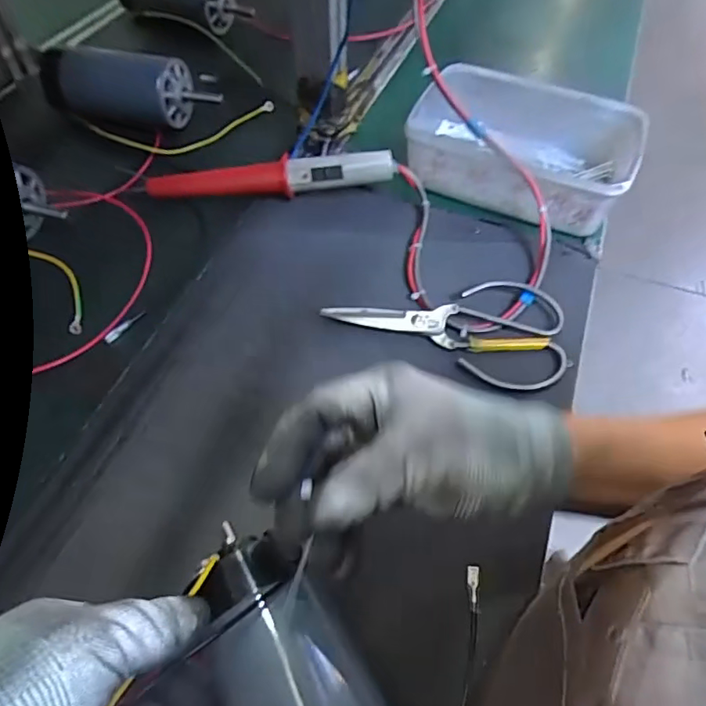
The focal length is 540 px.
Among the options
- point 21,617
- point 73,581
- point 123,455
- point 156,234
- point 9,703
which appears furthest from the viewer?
point 156,234

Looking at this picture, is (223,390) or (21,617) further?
(223,390)

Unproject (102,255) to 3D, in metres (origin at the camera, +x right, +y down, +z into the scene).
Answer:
(-0.239, -0.093, 0.516)

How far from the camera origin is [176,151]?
2.123 ft

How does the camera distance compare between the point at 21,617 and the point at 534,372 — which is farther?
the point at 534,372

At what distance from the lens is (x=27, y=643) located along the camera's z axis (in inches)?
6.71

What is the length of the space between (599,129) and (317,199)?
1.035ft

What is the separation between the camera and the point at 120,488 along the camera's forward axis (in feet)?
1.28

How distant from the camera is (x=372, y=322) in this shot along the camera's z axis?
0.46 meters

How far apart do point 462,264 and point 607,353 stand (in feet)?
3.17

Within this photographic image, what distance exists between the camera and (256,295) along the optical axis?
19.71 inches

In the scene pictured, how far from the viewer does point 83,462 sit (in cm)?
39.7

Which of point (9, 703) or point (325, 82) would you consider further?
point (325, 82)

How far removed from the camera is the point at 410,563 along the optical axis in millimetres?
347

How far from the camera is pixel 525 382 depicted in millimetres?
437

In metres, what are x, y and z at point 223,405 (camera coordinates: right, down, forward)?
(-0.102, 0.041, 0.426)

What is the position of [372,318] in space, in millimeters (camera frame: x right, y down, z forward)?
(17, -30, 463)

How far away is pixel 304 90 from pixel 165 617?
51.9 cm

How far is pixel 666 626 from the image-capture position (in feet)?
0.58

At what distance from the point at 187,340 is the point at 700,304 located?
58.94 inches

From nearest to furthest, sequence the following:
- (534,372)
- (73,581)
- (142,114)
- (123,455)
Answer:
(73,581)
(123,455)
(534,372)
(142,114)

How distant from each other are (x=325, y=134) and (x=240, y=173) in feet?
0.35

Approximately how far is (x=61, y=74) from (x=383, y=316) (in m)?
0.52
